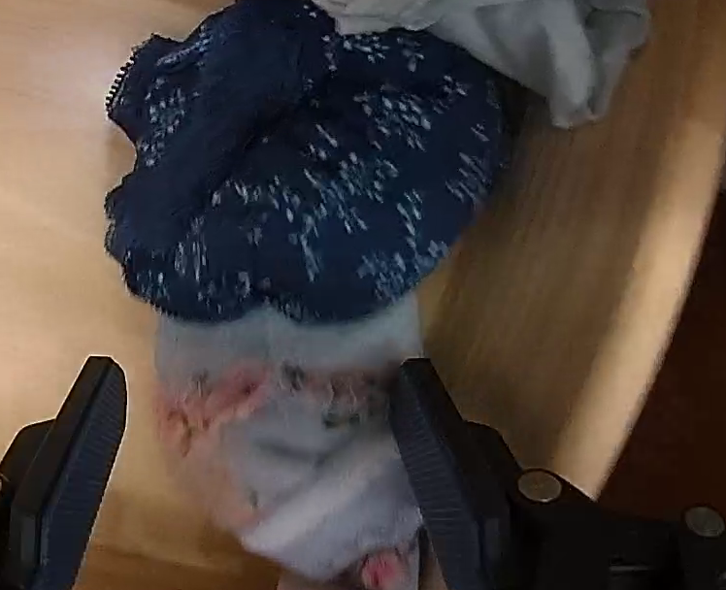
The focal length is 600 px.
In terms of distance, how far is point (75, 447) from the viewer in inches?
3.30

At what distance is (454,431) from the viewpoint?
100mm

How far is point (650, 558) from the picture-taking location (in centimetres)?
7.6

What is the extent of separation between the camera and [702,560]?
7.1cm

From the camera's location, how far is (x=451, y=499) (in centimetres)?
9.0

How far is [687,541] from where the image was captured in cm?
7.5

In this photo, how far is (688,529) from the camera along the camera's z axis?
77mm

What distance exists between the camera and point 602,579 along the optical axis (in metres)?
0.07

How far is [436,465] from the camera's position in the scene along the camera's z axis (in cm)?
9.7
